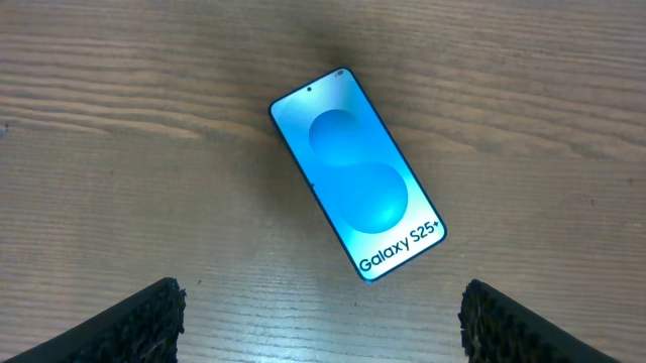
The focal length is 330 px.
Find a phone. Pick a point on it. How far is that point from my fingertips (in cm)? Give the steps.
Where the fingertips would meet: at (322, 297), depth ≈ 9.5 cm
Phone: at (389, 226), depth ≈ 24.8 cm
Ahead = object depth - fingertip depth = 24.8 - 9.5 = 15.3 cm
Right of the fingertips ≈ 4.9 cm
Down from the fingertips ≈ 0.0 cm
Straight-line distance = √(ahead² + right² + down²) = √(15.3² + 4.9² + 0.0²) = 16.1 cm
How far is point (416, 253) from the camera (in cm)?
24.5
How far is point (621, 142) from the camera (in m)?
0.272
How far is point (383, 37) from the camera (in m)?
0.282
